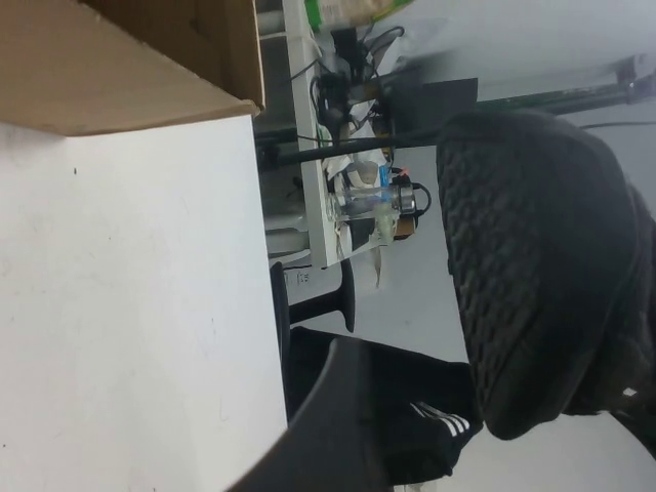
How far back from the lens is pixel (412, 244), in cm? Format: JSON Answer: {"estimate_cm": 254.1}
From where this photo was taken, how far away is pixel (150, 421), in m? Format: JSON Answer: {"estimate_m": 0.453}
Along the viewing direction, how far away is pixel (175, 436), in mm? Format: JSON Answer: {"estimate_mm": 493}
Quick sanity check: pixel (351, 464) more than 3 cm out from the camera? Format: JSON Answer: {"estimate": true}
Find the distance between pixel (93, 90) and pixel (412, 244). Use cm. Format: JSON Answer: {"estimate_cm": 231.3}
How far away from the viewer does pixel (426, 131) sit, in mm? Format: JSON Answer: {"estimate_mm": 991}
